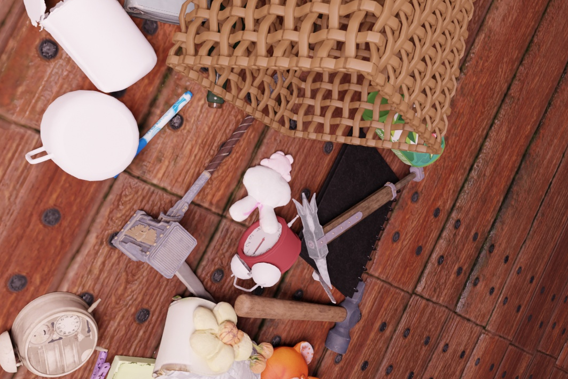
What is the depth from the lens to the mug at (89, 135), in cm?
52.8
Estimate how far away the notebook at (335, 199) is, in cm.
79.6
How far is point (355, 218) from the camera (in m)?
0.77
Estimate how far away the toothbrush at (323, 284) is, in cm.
73.1
